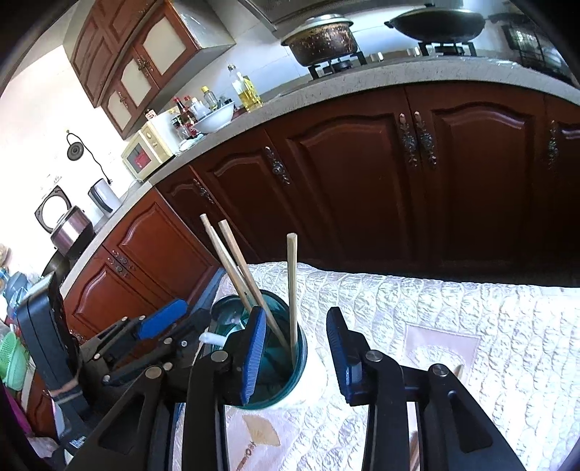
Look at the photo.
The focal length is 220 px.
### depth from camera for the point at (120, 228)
84 centimetres

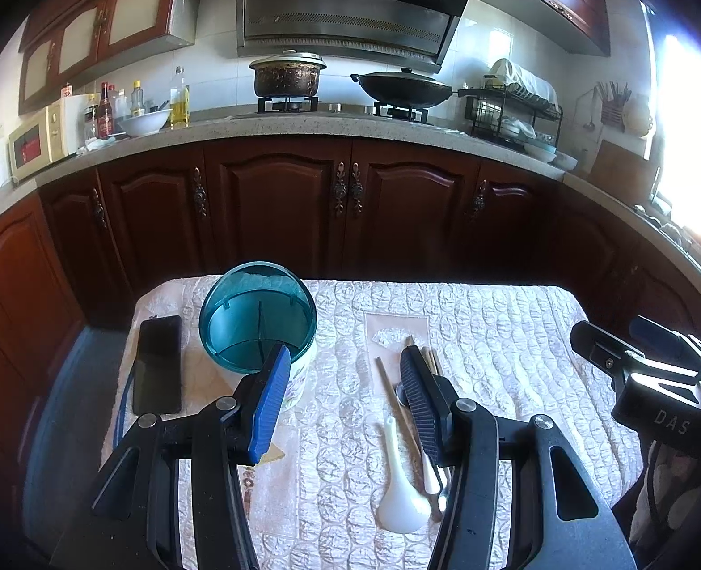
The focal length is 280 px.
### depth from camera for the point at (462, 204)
78 centimetres

